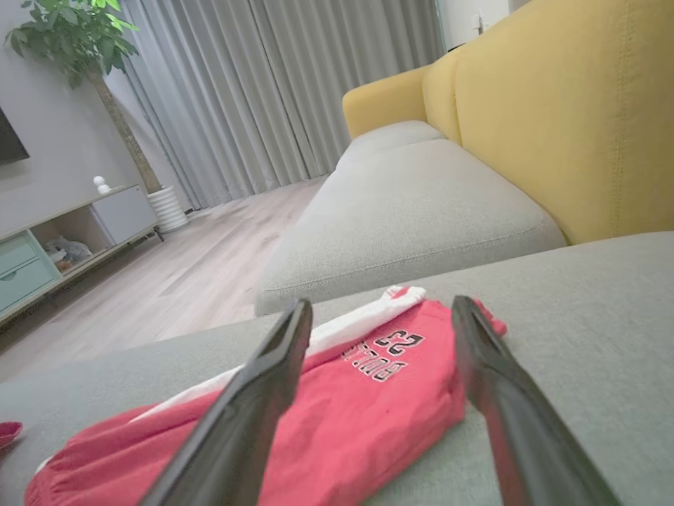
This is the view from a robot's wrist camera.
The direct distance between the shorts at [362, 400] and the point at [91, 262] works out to 8.6 ft.
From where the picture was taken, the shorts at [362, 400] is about 0.8 ft away.
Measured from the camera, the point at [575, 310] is 0.9 ft away.
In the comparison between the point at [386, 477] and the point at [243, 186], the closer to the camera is the point at [386, 477].
